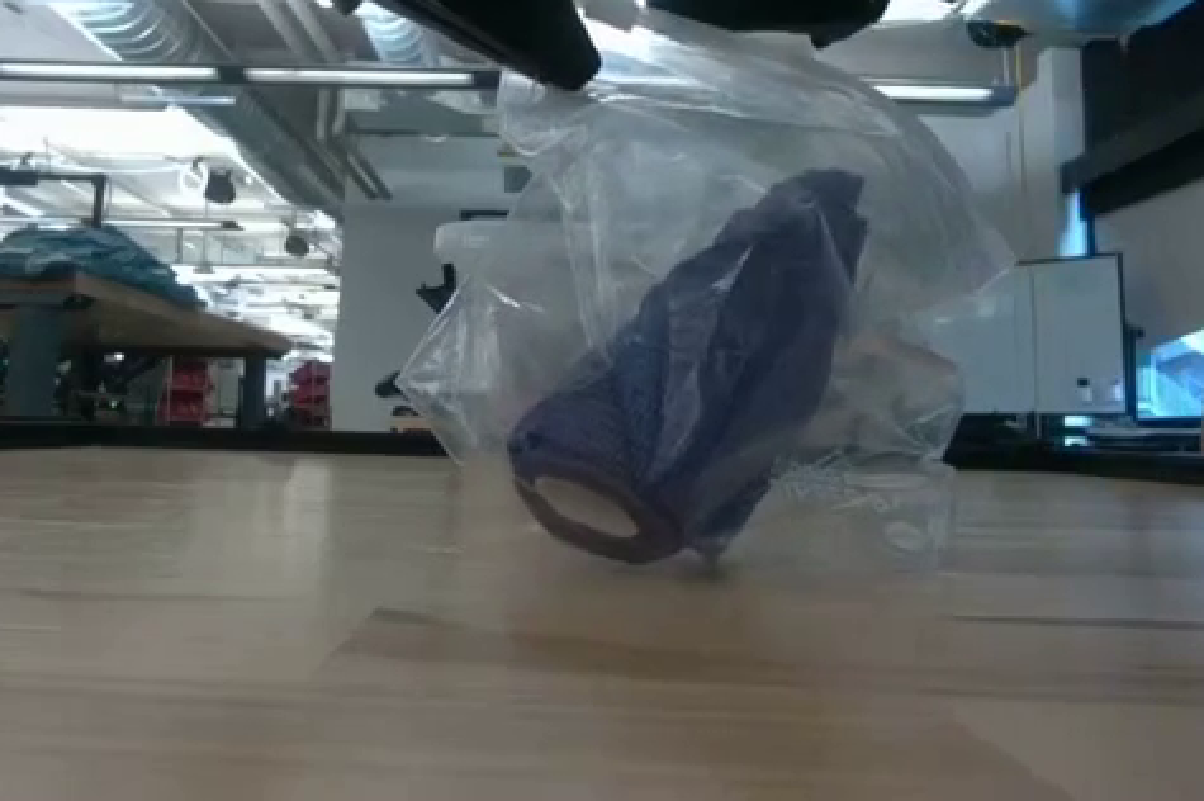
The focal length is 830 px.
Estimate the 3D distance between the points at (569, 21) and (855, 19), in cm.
10.7
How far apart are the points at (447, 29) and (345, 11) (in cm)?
7.3
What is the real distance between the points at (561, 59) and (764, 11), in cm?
8.0
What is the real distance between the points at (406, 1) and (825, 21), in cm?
13.4
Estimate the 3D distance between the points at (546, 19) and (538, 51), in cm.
0.8
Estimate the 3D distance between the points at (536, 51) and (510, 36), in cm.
0.8
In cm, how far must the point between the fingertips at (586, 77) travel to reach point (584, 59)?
0.7
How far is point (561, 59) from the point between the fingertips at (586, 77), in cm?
1.1
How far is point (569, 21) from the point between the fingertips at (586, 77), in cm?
1.6
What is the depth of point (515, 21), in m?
0.21
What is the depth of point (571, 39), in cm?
22.0
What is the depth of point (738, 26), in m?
0.26
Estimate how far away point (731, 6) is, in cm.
25.7
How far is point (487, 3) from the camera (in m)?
0.21
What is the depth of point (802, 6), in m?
0.26
